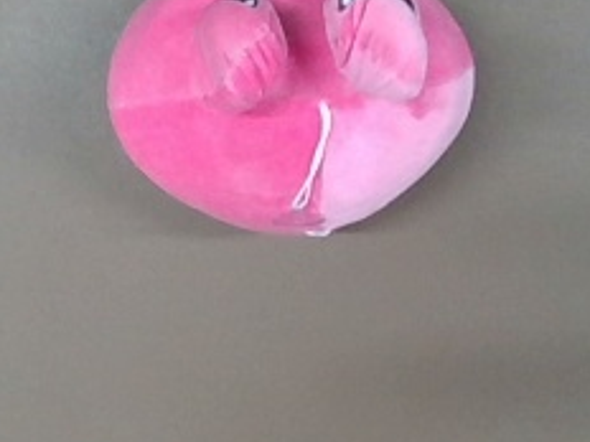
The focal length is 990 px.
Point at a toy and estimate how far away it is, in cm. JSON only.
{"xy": [293, 82], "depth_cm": 45.6}
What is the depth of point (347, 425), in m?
0.637
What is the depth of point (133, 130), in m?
0.509
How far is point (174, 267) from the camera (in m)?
0.618
